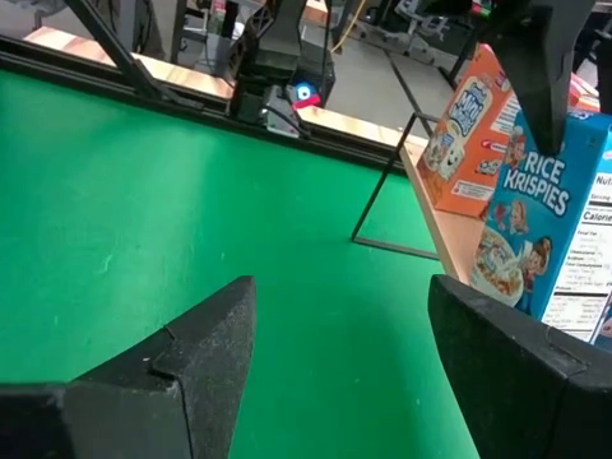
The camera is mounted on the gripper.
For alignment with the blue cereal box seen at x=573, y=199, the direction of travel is right.
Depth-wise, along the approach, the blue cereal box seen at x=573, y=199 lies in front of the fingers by 10.5 centimetres.
